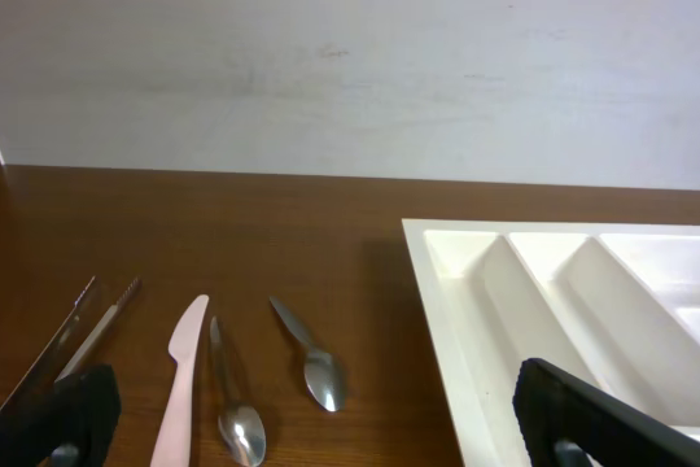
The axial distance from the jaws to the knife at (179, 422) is 0.119 m.
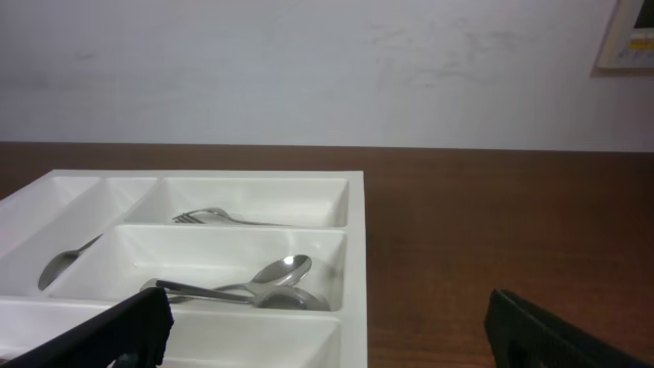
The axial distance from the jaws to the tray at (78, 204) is 0.275 m.
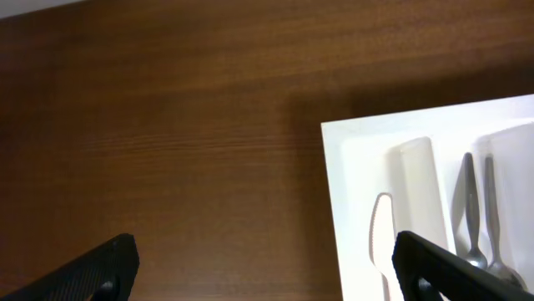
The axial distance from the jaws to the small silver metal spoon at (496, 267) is 0.111 m.
